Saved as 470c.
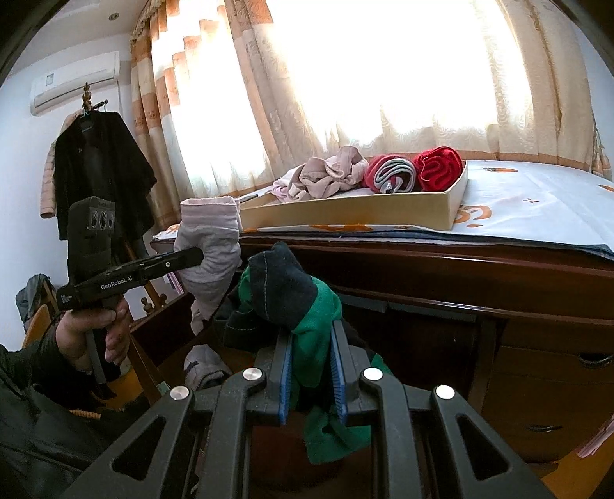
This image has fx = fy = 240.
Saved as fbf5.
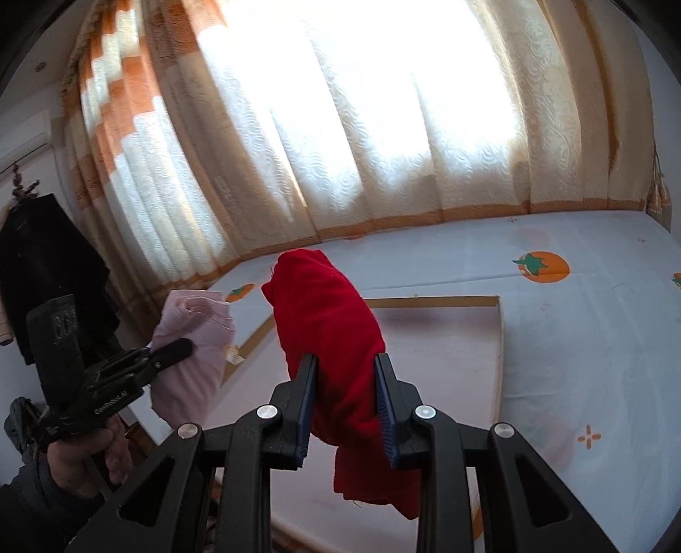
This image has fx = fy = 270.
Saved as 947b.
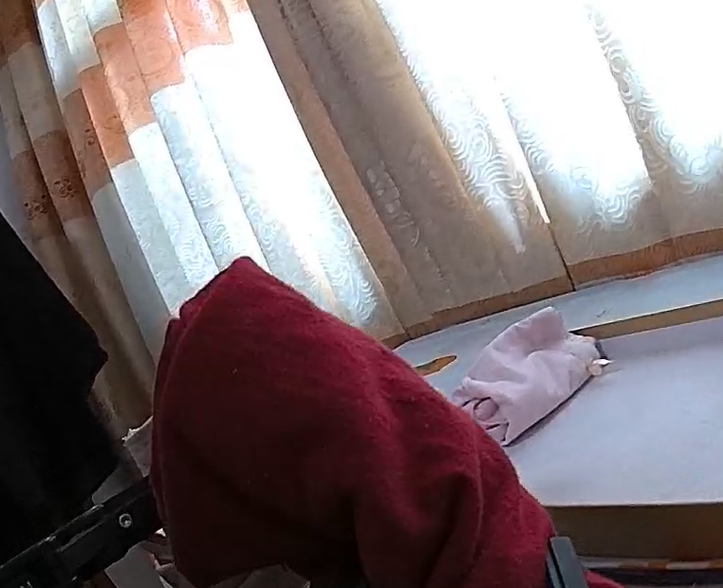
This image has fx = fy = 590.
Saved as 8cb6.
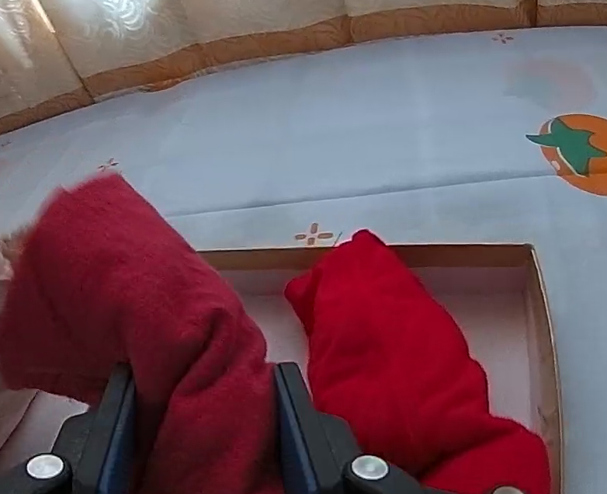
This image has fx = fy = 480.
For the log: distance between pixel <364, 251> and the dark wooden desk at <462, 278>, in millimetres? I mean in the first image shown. 71
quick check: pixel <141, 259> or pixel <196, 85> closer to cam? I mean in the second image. pixel <196, 85>
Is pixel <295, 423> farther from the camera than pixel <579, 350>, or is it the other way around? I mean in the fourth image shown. pixel <579, 350>
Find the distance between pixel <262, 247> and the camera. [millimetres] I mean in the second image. 752
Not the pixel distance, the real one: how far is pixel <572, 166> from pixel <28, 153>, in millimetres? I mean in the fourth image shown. 511
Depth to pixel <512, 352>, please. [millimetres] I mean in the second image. 201
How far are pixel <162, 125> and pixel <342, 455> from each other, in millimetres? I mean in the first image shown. 1843
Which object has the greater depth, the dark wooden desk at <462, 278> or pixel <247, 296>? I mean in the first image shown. dark wooden desk at <462, 278>
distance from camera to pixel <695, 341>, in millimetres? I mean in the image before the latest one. 380
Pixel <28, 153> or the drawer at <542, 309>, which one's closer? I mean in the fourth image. drawer at <542, 309>
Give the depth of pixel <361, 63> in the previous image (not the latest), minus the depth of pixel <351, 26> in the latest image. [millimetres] 411
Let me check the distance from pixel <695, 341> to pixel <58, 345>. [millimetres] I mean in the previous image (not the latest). 1255
